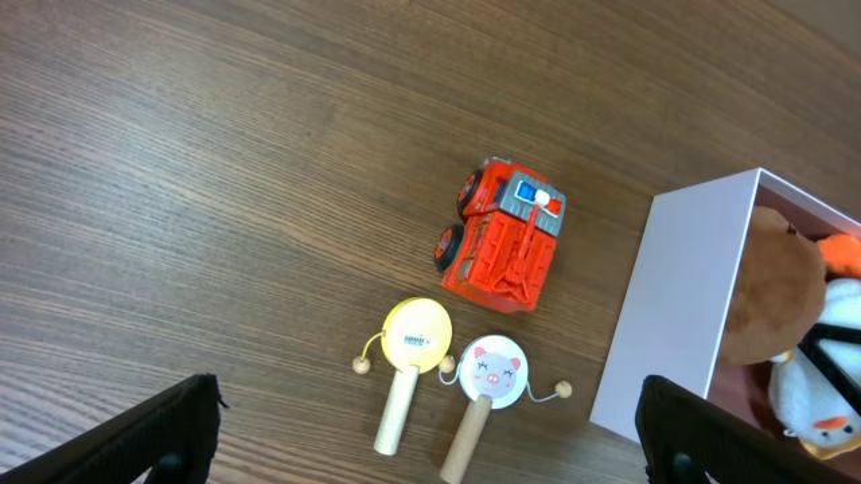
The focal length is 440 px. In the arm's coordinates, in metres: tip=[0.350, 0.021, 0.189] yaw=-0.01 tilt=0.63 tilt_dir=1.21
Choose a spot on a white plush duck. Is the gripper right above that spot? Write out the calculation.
White plush duck: pixel (817, 416)
Where the gripper would land: (353, 332)
Gap right in the image ≈ 0.325 m
Gap up in the image ≈ -0.059 m
Image right, in the arm's axes = (cos(yaw), sin(yaw)) = (cos(-0.01), sin(-0.01)) = (1.000, -0.010)
Image up, in the arm's axes = (-sin(yaw), cos(yaw)) = (0.010, 1.000)
Move = gap right × image right + gap up × image up = 0.325 × (1.000, -0.010) + (-0.059) × (0.010, 1.000) = (0.324, -0.062) m
Target = tip + move = (0.350, 0.021) + (0.324, -0.062) = (0.674, -0.041) m
Length of the move = √(0.324² + (-0.062)²) = 0.330 m
Lined up (within 0.02 m)? 0.330 ≥ 0.02, so no
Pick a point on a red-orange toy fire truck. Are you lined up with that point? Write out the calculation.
Red-orange toy fire truck: pixel (494, 250)
Where the gripper would land: (353, 332)
Gap right in the image ≈ 0.072 m
Gap up in the image ≈ 0.050 m
Image right, in the arm's axes = (cos(yaw), sin(yaw)) = (cos(-0.01), sin(-0.01)) = (1.000, -0.010)
Image up, in the arm's axes = (-sin(yaw), cos(yaw)) = (0.010, 1.000)
Move = gap right × image right + gap up × image up = 0.072 × (1.000, -0.010) + 0.050 × (0.010, 1.000) = (0.072, 0.049) m
Target = tip + move = (0.350, 0.021) + (0.072, 0.049) = (0.422, 0.070) m
Length of the move = √(0.072² + 0.049²) = 0.087 m
Lined up (within 0.02 m)? 0.087 ≥ 0.02, so no
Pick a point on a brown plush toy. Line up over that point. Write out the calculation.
Brown plush toy: pixel (778, 296)
Where the gripper would land: (353, 332)
Gap right in the image ≈ 0.254 m
Gap up in the image ≈ 0.026 m
Image right, in the arm's axes = (cos(yaw), sin(yaw)) = (cos(-0.01), sin(-0.01)) = (1.000, -0.010)
Image up, in the arm's axes = (-sin(yaw), cos(yaw)) = (0.010, 1.000)
Move = gap right × image right + gap up × image up = 0.254 × (1.000, -0.010) + 0.026 × (0.010, 1.000) = (0.254, 0.023) m
Target = tip + move = (0.350, 0.021) + (0.254, 0.023) = (0.604, 0.044) m
Length of the move = √(0.254² + 0.023²) = 0.255 m
Lined up already (within 0.02 m)? 0.255 ≥ 0.02, so no
